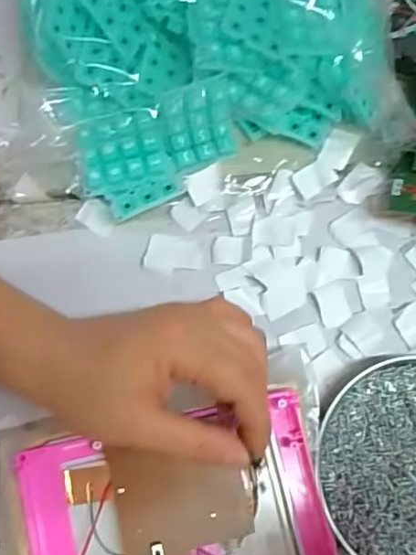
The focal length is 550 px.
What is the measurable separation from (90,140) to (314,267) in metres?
0.17

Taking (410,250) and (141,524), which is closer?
(141,524)

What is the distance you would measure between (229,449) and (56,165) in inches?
8.84

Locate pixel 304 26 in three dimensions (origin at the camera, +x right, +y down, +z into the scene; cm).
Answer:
(6.1, -15.8, 36.0)

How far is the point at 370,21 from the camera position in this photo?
1.288 feet

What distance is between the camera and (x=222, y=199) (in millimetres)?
389

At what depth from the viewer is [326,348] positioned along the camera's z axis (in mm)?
370

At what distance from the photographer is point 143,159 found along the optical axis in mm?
368

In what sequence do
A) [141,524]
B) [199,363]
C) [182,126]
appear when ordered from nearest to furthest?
1. [199,363]
2. [141,524]
3. [182,126]

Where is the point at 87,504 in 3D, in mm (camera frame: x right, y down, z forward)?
(-70, 132, 311)

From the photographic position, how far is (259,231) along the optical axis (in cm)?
38.5

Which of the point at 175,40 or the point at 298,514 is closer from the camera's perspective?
the point at 298,514

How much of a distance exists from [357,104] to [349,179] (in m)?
0.05

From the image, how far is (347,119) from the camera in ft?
1.31

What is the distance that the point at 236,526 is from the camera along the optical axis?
30.5cm

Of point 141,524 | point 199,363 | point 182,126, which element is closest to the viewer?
point 199,363

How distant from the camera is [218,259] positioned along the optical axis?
38.1 centimetres

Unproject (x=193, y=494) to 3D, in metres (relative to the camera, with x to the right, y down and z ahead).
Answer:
(-0.008, 0.125, 0.309)

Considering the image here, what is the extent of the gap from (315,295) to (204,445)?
150 mm

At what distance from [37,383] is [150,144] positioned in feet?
0.58

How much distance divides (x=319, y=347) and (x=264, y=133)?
0.15 meters

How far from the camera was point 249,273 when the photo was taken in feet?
1.25

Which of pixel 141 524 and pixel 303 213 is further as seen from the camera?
pixel 303 213
